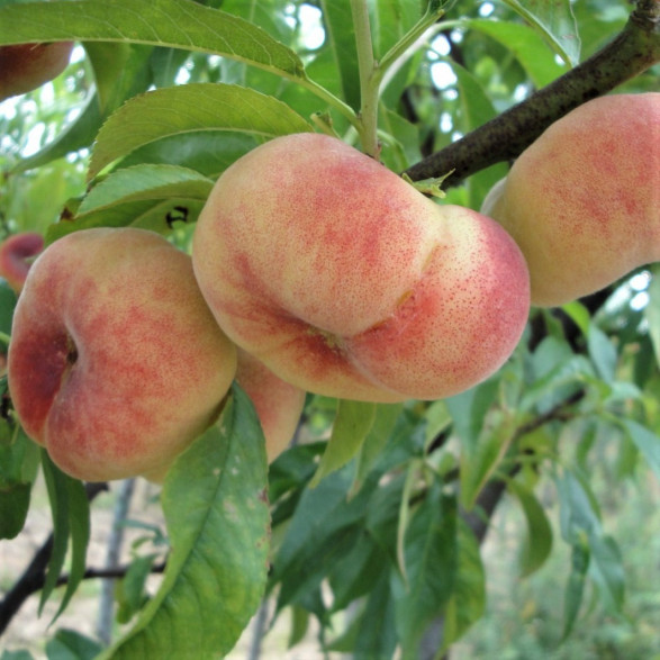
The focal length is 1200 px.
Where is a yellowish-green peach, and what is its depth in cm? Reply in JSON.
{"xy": [354, 276], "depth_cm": 23.6}
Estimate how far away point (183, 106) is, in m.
0.265
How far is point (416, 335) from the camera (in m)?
0.243
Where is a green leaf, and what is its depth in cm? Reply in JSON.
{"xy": [190, 117], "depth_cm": 27.0}
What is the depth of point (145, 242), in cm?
27.8
